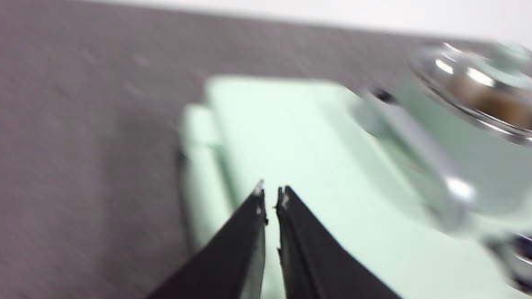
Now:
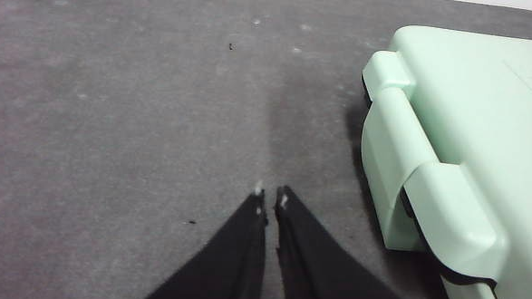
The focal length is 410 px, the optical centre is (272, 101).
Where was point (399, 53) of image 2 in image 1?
[209, 110]
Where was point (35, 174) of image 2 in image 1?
out of view
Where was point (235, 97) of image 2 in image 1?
[67, 152]
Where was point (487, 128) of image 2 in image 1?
[266, 183]
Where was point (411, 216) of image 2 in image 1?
hidden
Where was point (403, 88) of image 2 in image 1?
[213, 147]
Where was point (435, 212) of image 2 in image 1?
hidden
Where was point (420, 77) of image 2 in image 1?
[225, 135]
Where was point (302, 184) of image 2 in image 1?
[133, 236]
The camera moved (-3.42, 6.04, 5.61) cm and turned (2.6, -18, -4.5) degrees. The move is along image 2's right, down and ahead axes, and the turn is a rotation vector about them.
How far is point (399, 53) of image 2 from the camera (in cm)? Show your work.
Match in image 1: (209, 110)
Lens distortion: small
Corrected for the turn = (209, 110) rotated by (-2.6, 18, 4.5) degrees = (338, 129)
Disparity in y = 129 − 53 = 76 px
Pixels from centre = 129 − 101 = 28 px
Depth = (focal length × move down − pixels from centre × move ahead) / disparity = (410 × 6.04 − 28 × 5.61) / 76 = (2476.4 − 157.08) / 76 = 2319.32 / 76 = 30.5 cm
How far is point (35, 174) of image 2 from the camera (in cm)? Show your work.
Match in image 1: out of view, so can't triangulate
Estimated depth ≈ 27.0 cm
